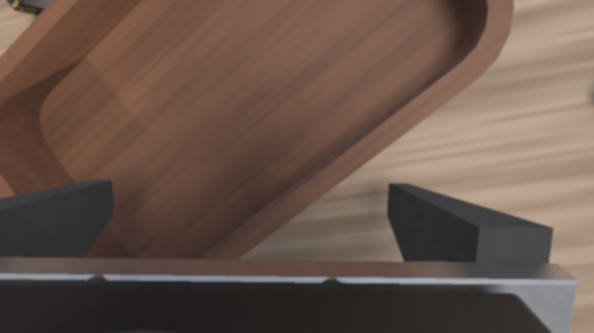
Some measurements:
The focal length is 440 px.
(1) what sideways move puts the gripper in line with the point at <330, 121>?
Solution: right: 26 mm
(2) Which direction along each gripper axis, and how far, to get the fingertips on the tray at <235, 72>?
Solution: left: 8 mm, up: 34 mm, forward: 37 mm
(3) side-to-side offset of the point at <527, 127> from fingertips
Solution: right: 89 mm
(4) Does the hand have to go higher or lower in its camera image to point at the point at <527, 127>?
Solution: up
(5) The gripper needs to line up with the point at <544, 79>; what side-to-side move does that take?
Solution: right: 93 mm
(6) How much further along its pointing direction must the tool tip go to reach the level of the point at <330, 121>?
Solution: 29 mm
